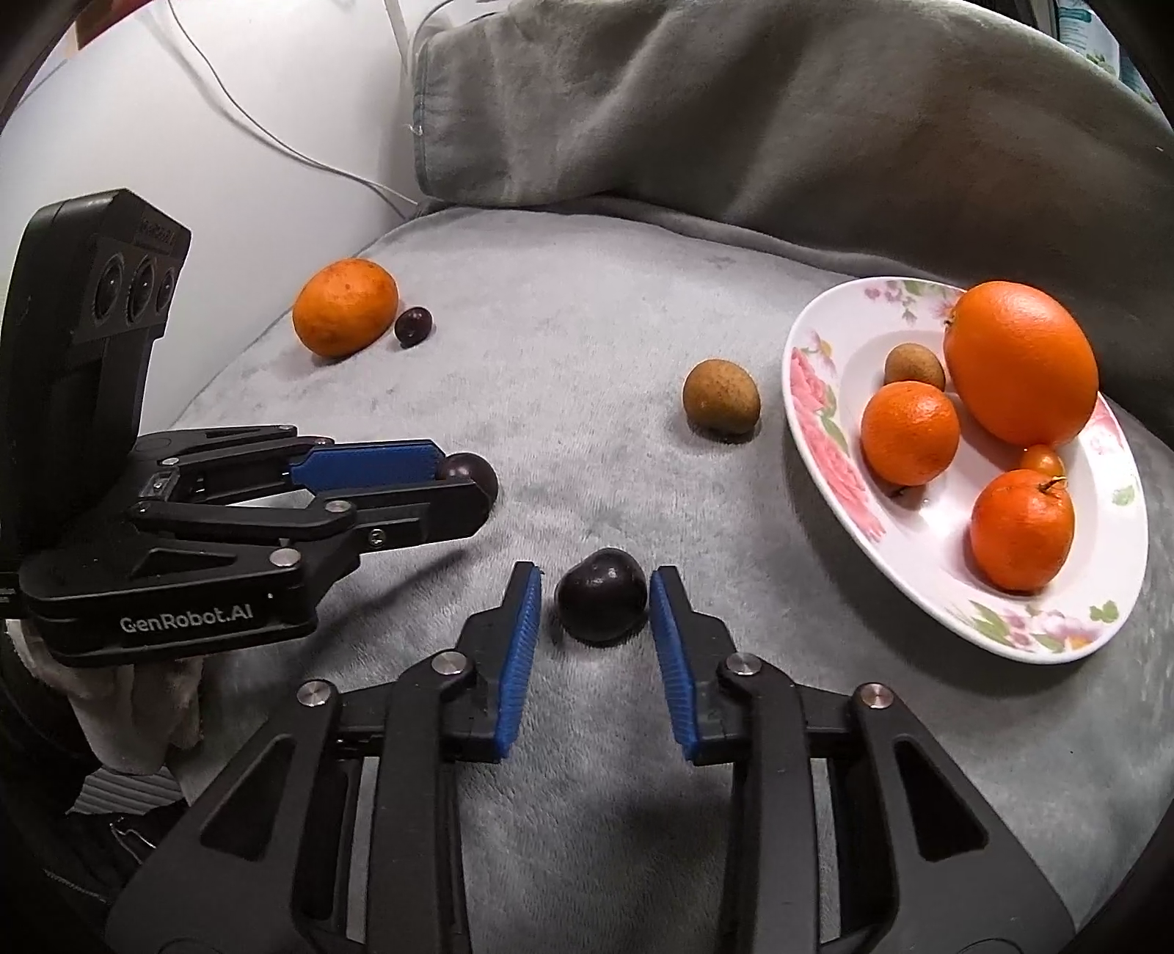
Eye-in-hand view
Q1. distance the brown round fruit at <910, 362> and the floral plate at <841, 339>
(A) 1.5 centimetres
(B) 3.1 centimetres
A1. (B) 3.1 centimetres

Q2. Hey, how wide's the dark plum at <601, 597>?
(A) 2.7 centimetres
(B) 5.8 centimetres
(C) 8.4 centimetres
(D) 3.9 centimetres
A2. (A) 2.7 centimetres

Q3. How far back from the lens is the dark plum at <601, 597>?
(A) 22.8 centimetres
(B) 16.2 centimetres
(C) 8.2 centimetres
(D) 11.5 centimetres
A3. (D) 11.5 centimetres

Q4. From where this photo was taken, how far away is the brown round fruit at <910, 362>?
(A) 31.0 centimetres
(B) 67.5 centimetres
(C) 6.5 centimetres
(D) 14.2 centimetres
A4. (D) 14.2 centimetres

